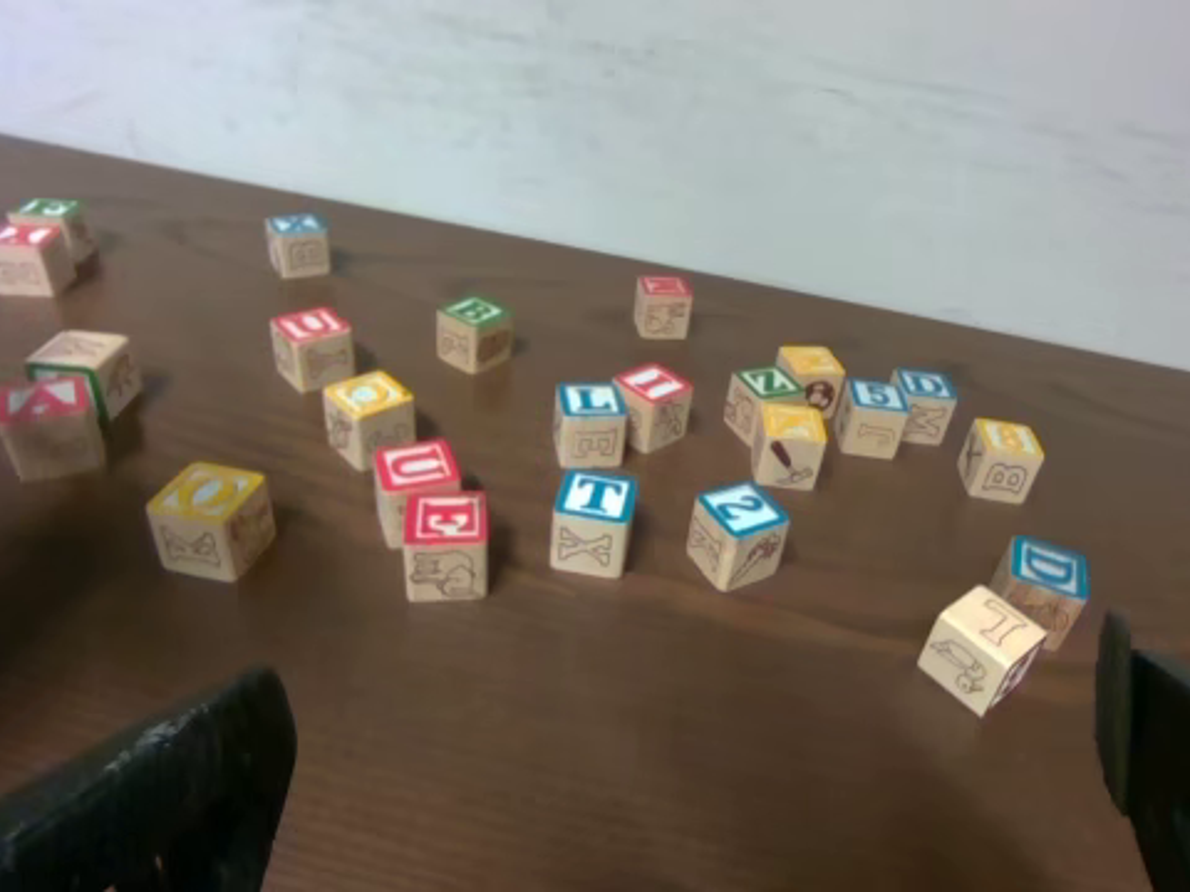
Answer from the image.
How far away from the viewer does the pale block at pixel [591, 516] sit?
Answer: The pale block at pixel [591, 516] appears at a camera distance of 0.310 meters.
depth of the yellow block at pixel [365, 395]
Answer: The z-distance from the camera to the yellow block at pixel [365, 395] is 0.356 meters.
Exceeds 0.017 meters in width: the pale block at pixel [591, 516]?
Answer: yes
